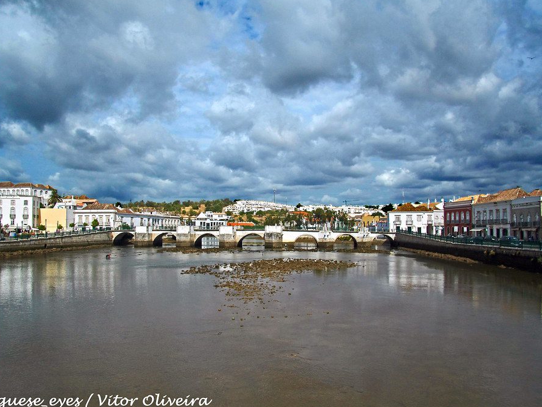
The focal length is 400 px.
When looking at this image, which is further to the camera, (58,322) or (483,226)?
(483,226)

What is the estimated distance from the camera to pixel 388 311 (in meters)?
21.0

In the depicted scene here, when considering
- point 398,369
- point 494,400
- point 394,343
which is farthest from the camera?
point 394,343

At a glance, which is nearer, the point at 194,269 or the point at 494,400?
the point at 494,400

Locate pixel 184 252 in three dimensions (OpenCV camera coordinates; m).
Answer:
(-14.15, 7.96, 65.52)

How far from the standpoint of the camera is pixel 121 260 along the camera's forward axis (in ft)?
167

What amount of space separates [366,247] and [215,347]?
65250 millimetres

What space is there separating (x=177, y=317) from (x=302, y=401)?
1039 cm

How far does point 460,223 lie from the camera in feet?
236

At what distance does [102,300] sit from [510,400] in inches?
830

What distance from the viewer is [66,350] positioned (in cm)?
1433

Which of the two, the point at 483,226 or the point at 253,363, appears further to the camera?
the point at 483,226

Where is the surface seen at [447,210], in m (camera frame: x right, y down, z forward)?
(33.33, 1.41, 76.81)

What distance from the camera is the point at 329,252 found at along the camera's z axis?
67.0 m

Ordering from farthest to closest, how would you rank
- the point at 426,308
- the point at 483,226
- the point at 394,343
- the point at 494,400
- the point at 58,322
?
1. the point at 483,226
2. the point at 426,308
3. the point at 58,322
4. the point at 394,343
5. the point at 494,400

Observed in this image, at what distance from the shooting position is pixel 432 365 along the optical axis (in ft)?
43.4

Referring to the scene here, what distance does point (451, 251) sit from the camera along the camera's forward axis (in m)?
54.4

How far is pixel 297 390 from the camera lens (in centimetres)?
1127

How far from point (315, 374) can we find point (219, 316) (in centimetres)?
835

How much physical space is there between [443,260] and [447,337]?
37885 millimetres

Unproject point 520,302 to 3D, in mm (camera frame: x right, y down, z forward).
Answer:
(14492, 5769, 23680)

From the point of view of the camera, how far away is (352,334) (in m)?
16.5

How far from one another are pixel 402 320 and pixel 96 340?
13.5 meters
